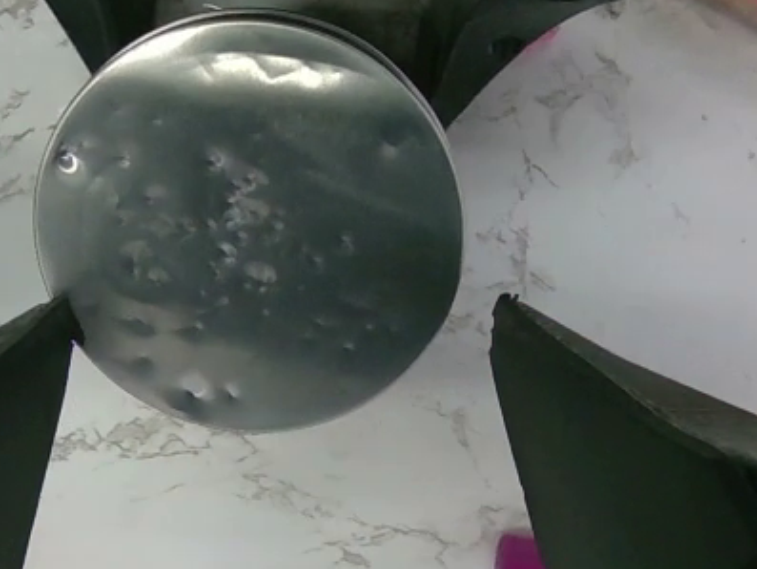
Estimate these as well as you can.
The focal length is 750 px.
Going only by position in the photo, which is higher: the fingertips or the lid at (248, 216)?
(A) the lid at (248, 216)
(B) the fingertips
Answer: A
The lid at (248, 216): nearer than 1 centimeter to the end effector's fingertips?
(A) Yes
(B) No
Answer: B
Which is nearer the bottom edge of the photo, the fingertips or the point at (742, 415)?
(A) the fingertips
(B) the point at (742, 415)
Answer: B
